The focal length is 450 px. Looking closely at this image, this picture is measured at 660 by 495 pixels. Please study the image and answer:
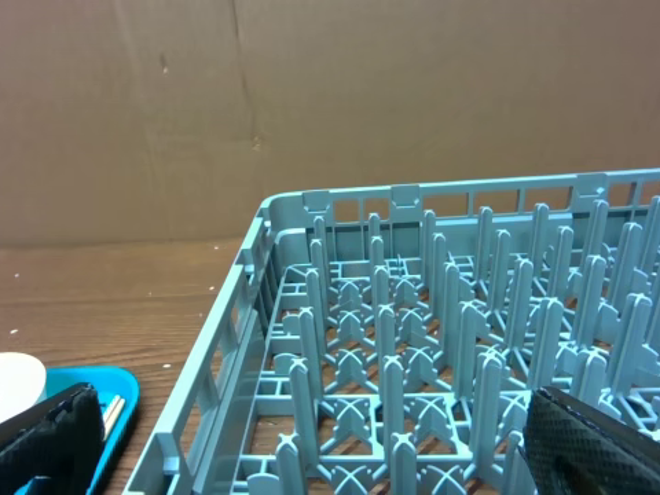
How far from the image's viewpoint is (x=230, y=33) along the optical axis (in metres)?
0.535

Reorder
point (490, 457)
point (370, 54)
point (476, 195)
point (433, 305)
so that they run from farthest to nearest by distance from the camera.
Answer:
point (370, 54), point (476, 195), point (433, 305), point (490, 457)

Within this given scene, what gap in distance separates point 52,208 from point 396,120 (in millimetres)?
520

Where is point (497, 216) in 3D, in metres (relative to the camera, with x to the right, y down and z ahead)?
(0.176, -0.033, 0.478)

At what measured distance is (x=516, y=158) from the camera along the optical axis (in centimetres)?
59.5

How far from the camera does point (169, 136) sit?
0.596 metres

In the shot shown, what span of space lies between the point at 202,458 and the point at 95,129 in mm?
518

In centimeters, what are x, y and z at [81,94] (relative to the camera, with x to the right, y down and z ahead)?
(-33.0, -20.4, 57.4)

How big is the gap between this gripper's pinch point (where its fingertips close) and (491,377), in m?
0.177

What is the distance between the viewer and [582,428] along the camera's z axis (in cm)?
7.8

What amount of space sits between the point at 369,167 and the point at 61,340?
42.0cm

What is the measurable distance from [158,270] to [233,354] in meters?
0.320

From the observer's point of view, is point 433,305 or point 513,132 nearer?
point 433,305

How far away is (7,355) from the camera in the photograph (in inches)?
12.80

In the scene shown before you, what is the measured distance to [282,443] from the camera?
196 millimetres

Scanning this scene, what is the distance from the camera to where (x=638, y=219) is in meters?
0.474

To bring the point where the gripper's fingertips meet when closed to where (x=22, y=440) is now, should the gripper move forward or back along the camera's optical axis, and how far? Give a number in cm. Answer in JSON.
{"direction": "back", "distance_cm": 2.7}

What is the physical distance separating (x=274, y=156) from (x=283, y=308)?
0.239 m

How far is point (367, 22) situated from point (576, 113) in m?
0.285

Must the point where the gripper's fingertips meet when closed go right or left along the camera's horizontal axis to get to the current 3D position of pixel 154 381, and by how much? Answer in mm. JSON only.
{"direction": "left", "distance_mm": 149}

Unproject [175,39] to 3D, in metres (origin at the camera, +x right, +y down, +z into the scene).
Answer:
(-0.191, -0.257, 0.540)

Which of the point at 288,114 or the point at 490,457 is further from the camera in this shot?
the point at 288,114

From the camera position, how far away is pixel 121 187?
632 millimetres

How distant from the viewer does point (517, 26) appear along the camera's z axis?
52.6cm

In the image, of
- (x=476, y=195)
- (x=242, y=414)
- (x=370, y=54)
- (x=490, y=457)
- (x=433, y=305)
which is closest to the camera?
(x=490, y=457)

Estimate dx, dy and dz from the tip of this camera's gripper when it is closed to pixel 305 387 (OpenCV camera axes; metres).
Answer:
(-0.010, 0.044, 0.157)

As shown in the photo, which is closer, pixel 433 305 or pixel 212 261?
pixel 433 305
